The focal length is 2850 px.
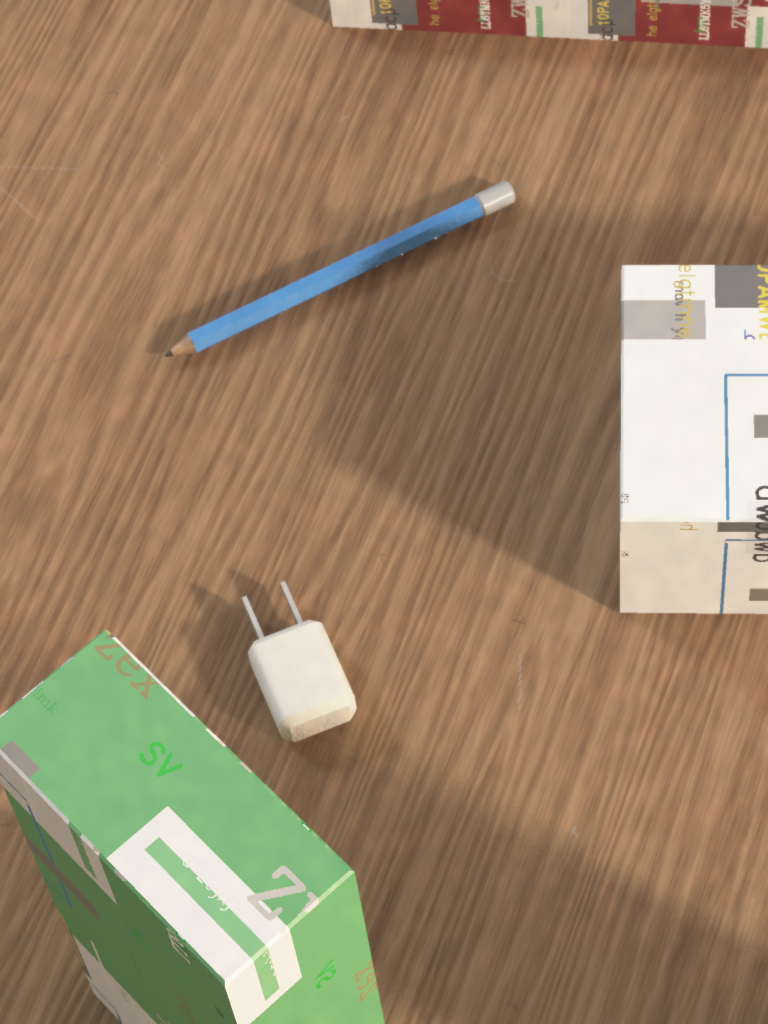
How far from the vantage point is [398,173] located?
0.965 metres

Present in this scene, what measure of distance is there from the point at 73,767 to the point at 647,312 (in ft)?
0.902

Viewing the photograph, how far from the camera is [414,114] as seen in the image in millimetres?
977

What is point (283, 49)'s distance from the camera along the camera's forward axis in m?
0.995

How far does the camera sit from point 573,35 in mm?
988

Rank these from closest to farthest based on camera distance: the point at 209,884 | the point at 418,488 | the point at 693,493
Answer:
the point at 209,884, the point at 693,493, the point at 418,488

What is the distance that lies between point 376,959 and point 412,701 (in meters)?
0.083

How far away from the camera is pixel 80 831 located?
0.657m

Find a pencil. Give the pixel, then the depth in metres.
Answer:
(345,269), 0.938 metres

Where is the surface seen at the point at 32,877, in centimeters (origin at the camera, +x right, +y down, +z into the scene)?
(-10.4, 10.8, 84.4)

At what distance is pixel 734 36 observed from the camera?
0.978 metres

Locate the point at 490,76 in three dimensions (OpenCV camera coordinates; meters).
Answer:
(0.037, -0.150, 0.983)

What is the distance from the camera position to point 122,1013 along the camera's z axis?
802 mm

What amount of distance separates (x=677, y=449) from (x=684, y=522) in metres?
0.024

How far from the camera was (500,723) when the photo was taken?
85.9 cm

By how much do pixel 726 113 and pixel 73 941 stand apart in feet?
1.224

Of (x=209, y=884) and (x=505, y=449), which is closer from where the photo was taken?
(x=209, y=884)

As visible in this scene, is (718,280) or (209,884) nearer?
(209,884)
